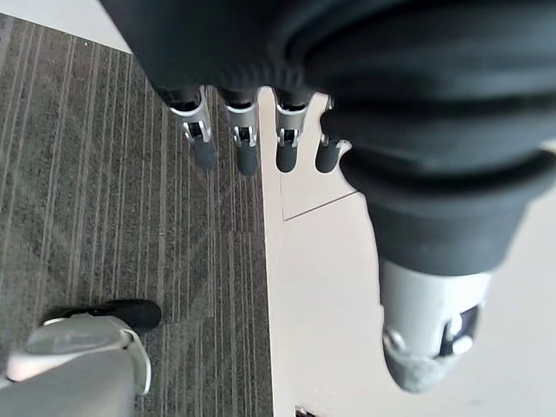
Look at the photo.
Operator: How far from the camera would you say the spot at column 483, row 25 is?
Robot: I'd estimate 3.5 cm.
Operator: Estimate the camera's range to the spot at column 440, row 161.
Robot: 4.2 cm.
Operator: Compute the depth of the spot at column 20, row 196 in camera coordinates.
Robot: Estimated at 48.3 cm.
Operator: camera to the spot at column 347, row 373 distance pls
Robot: It's 45.0 cm away.
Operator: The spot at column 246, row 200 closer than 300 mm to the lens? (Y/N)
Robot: N.
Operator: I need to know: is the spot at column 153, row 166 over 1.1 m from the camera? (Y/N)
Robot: N.
